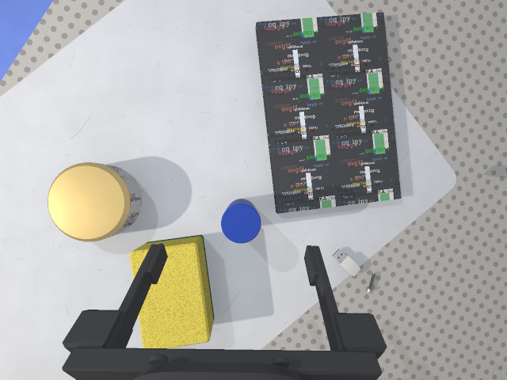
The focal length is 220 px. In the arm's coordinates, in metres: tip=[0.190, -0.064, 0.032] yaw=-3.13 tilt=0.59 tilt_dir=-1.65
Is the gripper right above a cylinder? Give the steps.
Cylinder: pixel (241, 222)
Spot straight below the gripper: (238, 220)
Gap right in the image ~ 0.002 m
Gap up in the image ~ -0.002 m
Image right, in the arm's axes = (cos(yaw), sin(yaw)) = (cos(-3.13), sin(-3.13)) = (-1.000, -0.012)
Image up, in the arm's axes = (-sin(yaw), cos(yaw)) = (0.012, -1.000)
Move = gap right * image right + gap up * image up = 0.002 * (-1.000, -0.012) + (-0.002) * (0.012, -1.000) = (-0.002, 0.002) m
Goal = tip + move = (0.190, -0.064) + (-0.002, 0.002) = (0.188, -0.062) m
Length of the move = sqrt((-0.002)**2 + 0.002**2) = 0.003 m
Lined up (within 0.02 m)? 0.003 < 0.02, so yes
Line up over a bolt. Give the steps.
Bolt: pixel (371, 283)
Spot straight below the gripper: (238, 220)
Gap right in the image ~ 0.168 m
Gap up in the image ~ -0.093 m
Image right, in the arm's axes = (cos(yaw), sin(yaw)) = (cos(-3.13), sin(-3.13)) = (-1.000, -0.012)
Image up, in the arm's axes = (-sin(yaw), cos(yaw)) = (0.012, -1.000)
Move = gap right * image right + gap up * image up = 0.168 * (-1.000, -0.012) + (-0.093) * (0.012, -1.000) = (-0.169, 0.091) m
Goal = tip + move = (0.190, -0.064) + (-0.169, 0.091) = (0.021, 0.027) m
Length of the move = sqrt((-0.169)**2 + 0.091**2) = 0.192 m
Lined up to begin with (within 0.02 m)? 0.192 >= 0.02, so no
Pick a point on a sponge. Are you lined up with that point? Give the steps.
Sponge: pixel (177, 295)
Spot straight below the gripper: (238, 220)
Gap right in the image ~ -0.065 m
Gap up in the image ~ -0.084 m
Image right, in the arm's axes = (cos(yaw), sin(yaw)) = (cos(-3.13), sin(-3.13)) = (-1.000, -0.012)
Image up, in the arm's axes = (-sin(yaw), cos(yaw)) = (0.012, -1.000)
Move = gap right * image right + gap up * image up = -0.065 * (-1.000, -0.012) + (-0.084) * (0.012, -1.000) = (0.064, 0.085) m
Goal = tip + move = (0.190, -0.064) + (0.064, 0.085) = (0.254, 0.021) m
Length of the move = sqrt(0.064**2 + 0.085**2) = 0.106 m
Lined up (within 0.02 m)? 0.106 >= 0.02, so no
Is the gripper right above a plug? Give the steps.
Plug: pixel (347, 262)
Spot straight below the gripper: (238, 220)
Gap right in the image ~ 0.133 m
Gap up in the image ~ -0.063 m
Image right, in the arm's axes = (cos(yaw), sin(yaw)) = (cos(-3.13), sin(-3.13)) = (-1.000, -0.012)
Image up, in the arm's axes = (-sin(yaw), cos(yaw)) = (0.012, -1.000)
Move = gap right * image right + gap up * image up = 0.133 * (-1.000, -0.012) + (-0.063) * (0.012, -1.000) = (-0.134, 0.061) m
Goal = tip + move = (0.190, -0.064) + (-0.134, 0.061) = (0.056, -0.003) m
Length of the move = sqrt((-0.134)**2 + 0.061**2) = 0.147 m
Lined up (within 0.02 m)? 0.147 >= 0.02, so no
